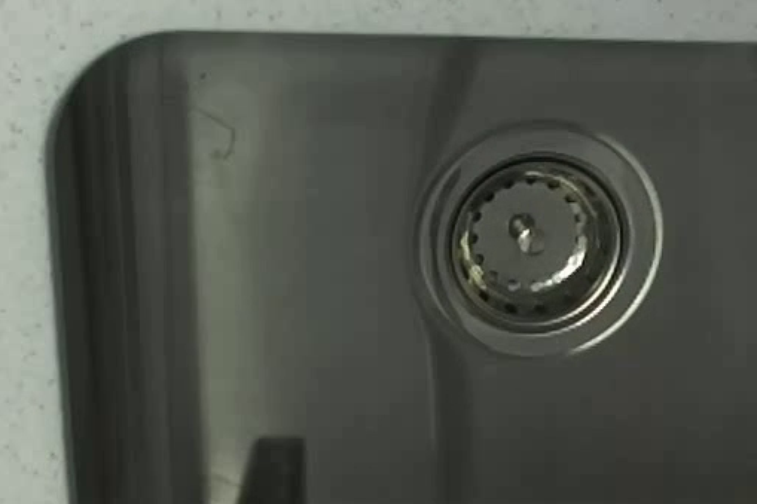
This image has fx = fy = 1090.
The drain at (x=539, y=244) — how wide is it in reality? No need to be exact. Don't use digits.
=> twelve centimetres
Depth estimate for the drain at (x=539, y=244), please. No need to be exact. Don't use digits.
=> fifty-four centimetres
